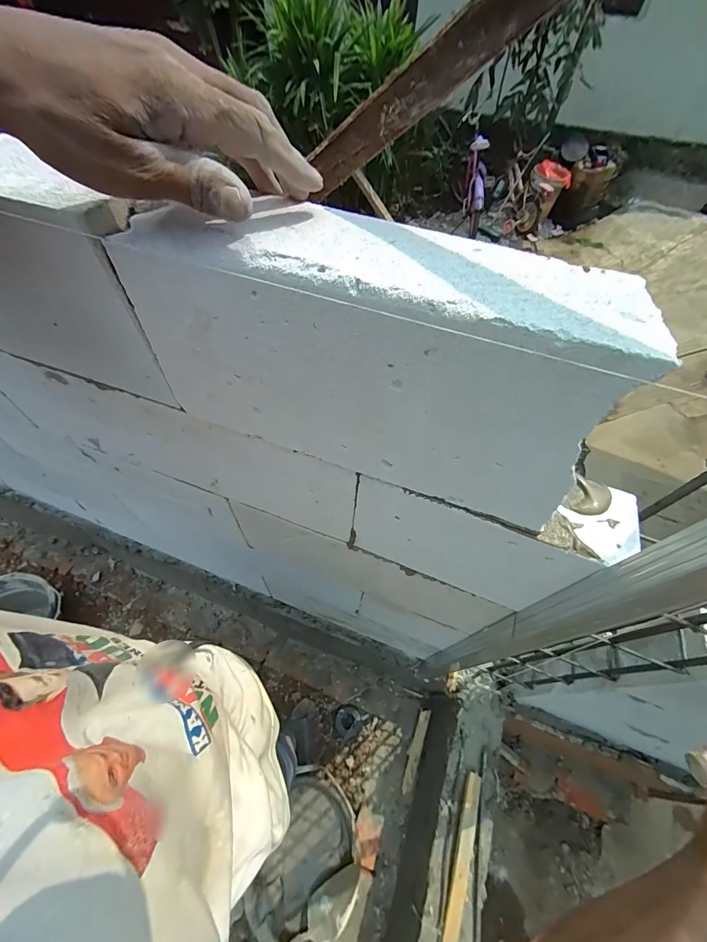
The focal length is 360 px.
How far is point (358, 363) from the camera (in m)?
0.27
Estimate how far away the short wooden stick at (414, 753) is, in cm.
113.7
